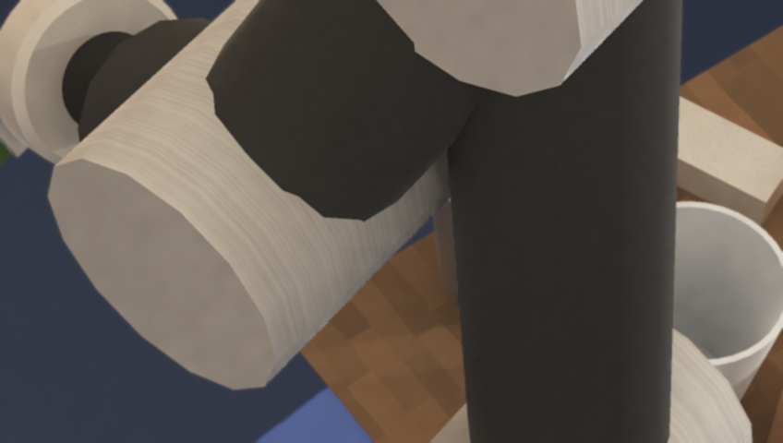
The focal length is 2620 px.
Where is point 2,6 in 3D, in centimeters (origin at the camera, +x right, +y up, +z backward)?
(-33.2, 18.3, -223.4)

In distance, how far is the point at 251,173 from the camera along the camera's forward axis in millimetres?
879

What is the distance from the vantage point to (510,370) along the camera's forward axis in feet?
3.159

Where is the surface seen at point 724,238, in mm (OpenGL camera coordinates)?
(152, -8, -1196)

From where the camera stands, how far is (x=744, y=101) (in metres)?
1.342

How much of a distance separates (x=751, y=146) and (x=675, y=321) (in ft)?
0.357

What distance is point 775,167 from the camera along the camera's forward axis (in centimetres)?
129.2

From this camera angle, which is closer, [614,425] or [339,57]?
[339,57]

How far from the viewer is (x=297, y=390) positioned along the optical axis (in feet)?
6.655

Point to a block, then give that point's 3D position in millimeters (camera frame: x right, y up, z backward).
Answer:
(728, 163), at (166, 28, -1292)

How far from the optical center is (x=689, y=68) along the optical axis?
2.216 m

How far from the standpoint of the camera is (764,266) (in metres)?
1.186

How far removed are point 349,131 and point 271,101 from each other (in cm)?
3.0

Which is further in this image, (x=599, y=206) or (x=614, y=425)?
(x=614, y=425)

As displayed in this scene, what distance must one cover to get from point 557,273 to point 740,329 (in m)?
0.334

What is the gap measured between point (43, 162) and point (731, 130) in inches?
37.57

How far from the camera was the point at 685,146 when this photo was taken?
1.298m

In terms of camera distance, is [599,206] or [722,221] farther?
[722,221]
